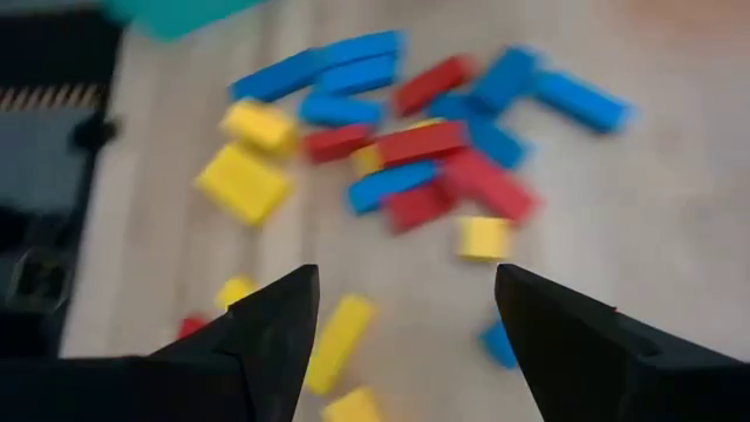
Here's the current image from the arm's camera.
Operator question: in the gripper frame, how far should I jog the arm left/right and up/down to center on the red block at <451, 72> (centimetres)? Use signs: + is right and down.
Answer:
+5.6, -5.5
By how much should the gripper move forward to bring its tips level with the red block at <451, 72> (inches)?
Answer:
10.4
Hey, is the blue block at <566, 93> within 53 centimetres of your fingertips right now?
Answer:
yes
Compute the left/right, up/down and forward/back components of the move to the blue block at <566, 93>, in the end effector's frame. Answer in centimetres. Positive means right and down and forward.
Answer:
+15.0, -3.9, +23.8
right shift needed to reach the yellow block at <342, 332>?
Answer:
no
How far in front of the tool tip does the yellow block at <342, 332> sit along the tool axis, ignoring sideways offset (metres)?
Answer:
0.144
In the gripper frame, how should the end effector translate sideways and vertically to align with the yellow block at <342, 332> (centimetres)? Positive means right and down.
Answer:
-3.6, +13.2
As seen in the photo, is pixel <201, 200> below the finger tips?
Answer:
no
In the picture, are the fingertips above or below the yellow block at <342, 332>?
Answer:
above
